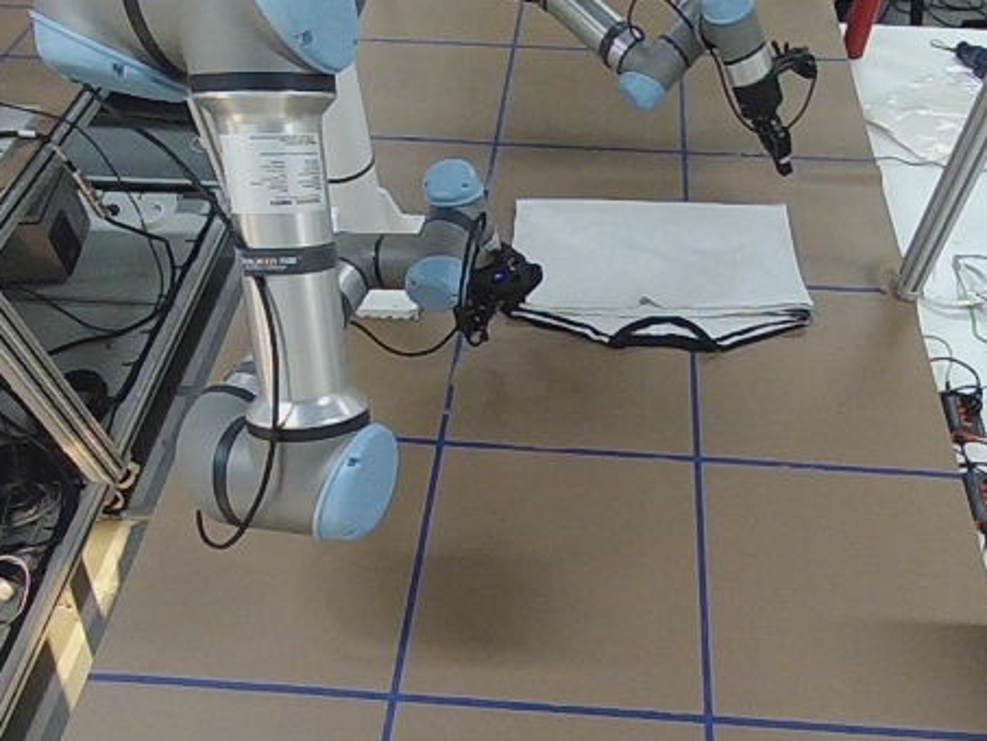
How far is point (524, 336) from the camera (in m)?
1.39
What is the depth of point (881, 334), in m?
1.40
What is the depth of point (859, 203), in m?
1.60
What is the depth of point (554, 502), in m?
1.19
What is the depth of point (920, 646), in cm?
106.2
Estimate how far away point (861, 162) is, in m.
1.68
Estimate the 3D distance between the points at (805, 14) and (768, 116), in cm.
92.8
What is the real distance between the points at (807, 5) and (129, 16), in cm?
194.9
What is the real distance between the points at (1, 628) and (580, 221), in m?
1.60
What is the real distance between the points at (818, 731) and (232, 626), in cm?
77.2
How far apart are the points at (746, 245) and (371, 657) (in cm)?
100.4
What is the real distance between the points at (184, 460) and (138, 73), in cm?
34.6
